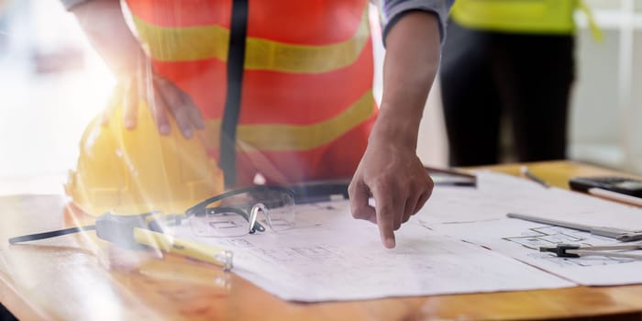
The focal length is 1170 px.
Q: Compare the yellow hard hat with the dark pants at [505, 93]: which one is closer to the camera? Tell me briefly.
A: the yellow hard hat
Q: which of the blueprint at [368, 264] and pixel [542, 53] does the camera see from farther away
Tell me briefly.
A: I'd go with pixel [542, 53].
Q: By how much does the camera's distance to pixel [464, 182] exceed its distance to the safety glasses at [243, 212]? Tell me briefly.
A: About 1.2 feet further away.
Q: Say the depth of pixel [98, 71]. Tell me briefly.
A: It's 6.3 feet away.
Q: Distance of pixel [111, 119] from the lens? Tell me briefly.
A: 5.8 feet from the camera.
